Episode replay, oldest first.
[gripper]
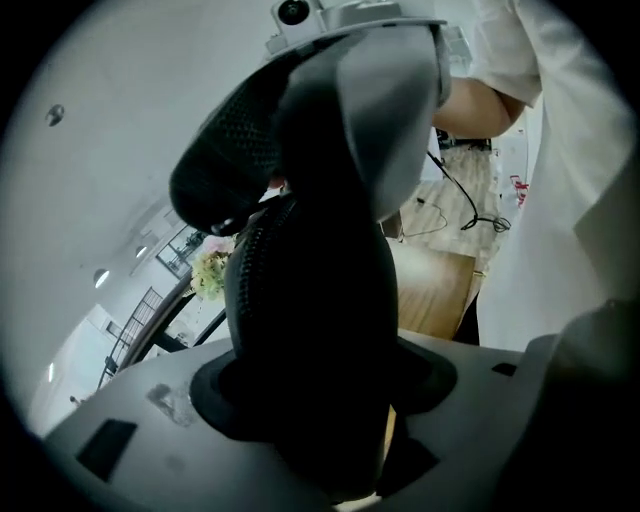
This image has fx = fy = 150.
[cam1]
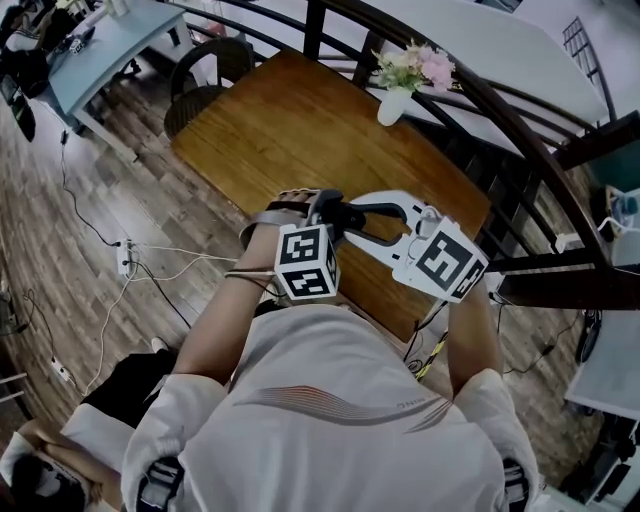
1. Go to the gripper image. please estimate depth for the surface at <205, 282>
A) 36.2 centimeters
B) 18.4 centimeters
A) 36.2 centimeters
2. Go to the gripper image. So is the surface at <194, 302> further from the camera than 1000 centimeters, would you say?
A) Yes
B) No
B) No
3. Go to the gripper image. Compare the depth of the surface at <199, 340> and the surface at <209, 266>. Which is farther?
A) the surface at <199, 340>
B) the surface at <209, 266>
A) the surface at <199, 340>
